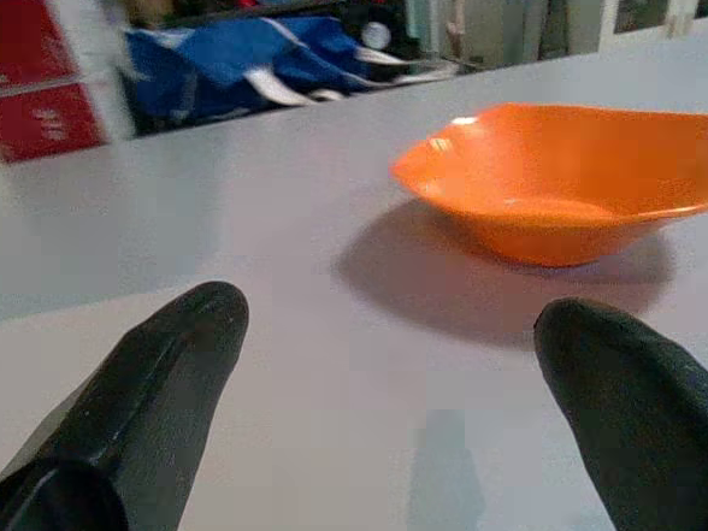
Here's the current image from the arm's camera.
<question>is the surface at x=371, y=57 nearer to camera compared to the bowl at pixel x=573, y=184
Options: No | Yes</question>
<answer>No</answer>
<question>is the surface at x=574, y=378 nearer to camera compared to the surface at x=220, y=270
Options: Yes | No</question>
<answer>Yes</answer>
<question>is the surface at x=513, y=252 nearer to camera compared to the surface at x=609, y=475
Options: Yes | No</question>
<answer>No</answer>
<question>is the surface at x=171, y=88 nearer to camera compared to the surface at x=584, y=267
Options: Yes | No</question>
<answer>No</answer>
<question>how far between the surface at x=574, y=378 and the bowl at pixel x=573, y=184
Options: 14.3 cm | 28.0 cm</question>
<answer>28.0 cm</answer>
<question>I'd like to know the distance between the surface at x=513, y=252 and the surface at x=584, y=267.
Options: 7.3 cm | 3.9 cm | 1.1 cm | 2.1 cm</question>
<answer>3.9 cm</answer>
